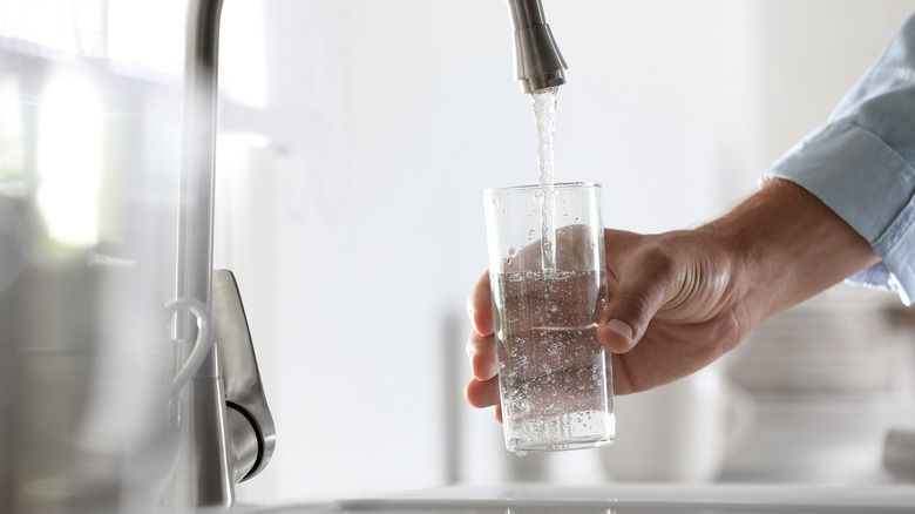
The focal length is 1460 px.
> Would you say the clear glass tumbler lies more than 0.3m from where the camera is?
yes
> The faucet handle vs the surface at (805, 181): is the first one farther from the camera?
no
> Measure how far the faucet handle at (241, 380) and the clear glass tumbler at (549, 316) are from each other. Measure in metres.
That's roughly 0.171m.
